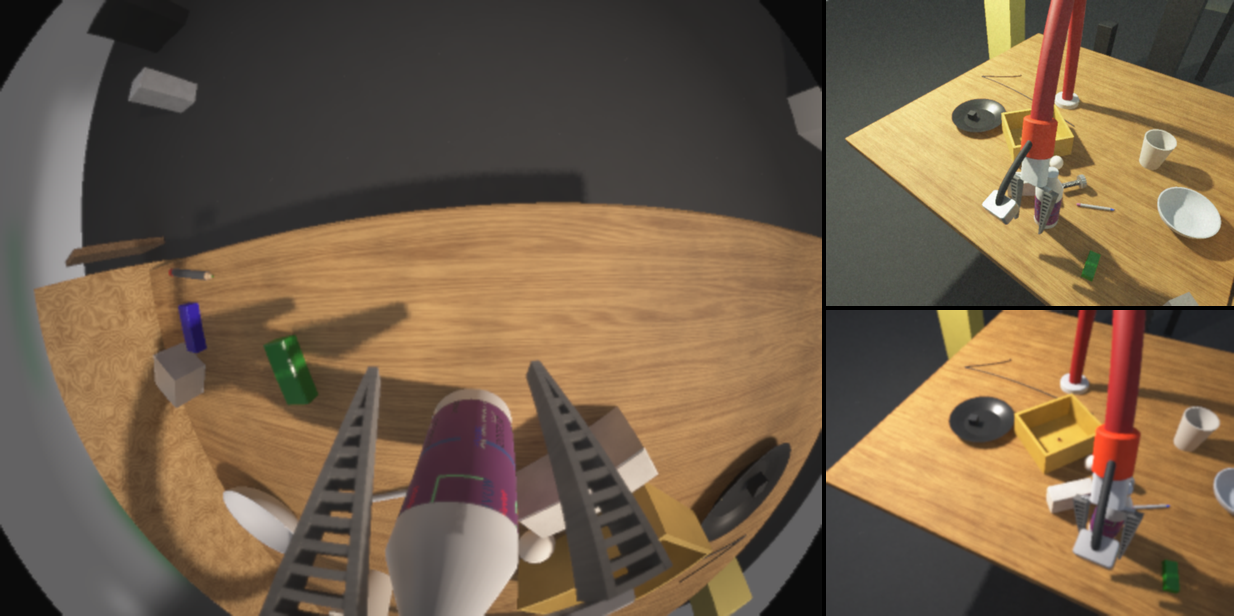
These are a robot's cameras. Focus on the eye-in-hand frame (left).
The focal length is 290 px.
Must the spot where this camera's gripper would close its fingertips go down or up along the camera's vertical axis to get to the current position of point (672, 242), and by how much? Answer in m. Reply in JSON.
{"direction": "up", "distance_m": 0.074}

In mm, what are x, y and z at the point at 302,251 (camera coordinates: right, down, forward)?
(-84, -44, 211)

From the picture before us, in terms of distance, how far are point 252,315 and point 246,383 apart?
8.3 cm

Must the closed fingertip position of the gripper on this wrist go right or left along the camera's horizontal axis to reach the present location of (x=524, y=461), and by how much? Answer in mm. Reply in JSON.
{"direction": "right", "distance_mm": 76}

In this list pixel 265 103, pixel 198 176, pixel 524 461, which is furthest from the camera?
pixel 198 176

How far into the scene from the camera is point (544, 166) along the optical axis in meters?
0.752

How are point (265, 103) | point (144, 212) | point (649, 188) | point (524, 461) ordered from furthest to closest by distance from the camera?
point (144, 212)
point (265, 103)
point (649, 188)
point (524, 461)

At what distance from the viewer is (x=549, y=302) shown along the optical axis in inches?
6.90

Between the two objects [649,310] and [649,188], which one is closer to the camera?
[649,310]

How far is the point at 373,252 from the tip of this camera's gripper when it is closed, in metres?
0.111

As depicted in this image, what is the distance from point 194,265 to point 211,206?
1196 millimetres

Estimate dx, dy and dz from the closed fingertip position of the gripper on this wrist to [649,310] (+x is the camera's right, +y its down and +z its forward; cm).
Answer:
(15.0, -2.6, 3.5)

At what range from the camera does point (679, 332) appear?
0.498 ft

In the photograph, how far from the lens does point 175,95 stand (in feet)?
2.815

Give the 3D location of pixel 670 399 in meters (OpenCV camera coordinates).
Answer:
(0.215, 0.075, 0.163)

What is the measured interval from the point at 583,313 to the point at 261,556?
0.726m

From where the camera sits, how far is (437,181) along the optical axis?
0.848m

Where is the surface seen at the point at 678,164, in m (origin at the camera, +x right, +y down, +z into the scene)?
(0.929, -0.499, 0.605)

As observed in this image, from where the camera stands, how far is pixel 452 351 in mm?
200

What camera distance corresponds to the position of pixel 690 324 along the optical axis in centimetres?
14.8

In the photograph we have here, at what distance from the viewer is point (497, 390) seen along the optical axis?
198mm

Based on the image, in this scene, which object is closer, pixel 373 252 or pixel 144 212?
pixel 373 252

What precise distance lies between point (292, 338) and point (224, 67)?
1706mm

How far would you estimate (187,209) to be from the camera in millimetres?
1142

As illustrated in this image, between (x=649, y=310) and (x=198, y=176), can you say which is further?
(x=198, y=176)

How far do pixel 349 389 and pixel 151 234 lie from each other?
6.527 ft

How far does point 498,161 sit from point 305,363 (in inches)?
32.62
